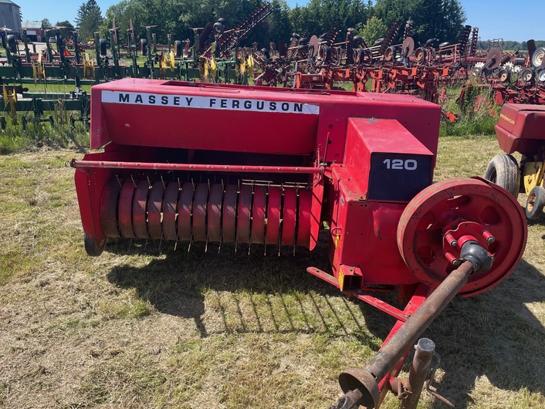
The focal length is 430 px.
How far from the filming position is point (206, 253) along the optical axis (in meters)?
4.11

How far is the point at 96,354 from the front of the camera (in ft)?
9.04

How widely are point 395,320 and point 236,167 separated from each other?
1.71 m

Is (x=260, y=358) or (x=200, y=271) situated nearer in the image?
(x=260, y=358)

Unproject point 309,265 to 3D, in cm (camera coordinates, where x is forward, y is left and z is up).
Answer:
(403, -35, -57)

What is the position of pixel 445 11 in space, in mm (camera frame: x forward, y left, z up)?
(54387, -21616, 24261)

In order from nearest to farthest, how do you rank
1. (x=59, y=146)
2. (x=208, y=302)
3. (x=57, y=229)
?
(x=208, y=302)
(x=57, y=229)
(x=59, y=146)

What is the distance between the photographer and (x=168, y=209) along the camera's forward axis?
3.55 meters

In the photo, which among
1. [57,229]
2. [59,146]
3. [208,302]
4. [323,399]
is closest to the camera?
[323,399]

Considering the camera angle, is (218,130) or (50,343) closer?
(50,343)

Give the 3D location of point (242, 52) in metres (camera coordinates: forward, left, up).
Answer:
(19.26, 1.38, 6.85)

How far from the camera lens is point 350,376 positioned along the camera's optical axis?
1.54 metres

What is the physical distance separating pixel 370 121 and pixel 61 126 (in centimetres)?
665

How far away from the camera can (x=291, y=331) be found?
3.09m

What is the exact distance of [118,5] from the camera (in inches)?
2183

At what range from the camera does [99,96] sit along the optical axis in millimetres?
3528

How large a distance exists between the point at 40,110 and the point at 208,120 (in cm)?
633

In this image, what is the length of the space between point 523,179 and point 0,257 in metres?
5.93

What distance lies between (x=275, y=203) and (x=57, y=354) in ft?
6.27

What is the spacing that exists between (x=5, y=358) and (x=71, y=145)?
5877 millimetres

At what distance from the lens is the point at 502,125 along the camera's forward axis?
558 centimetres

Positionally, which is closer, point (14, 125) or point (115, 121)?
point (115, 121)

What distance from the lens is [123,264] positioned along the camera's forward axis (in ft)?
12.6
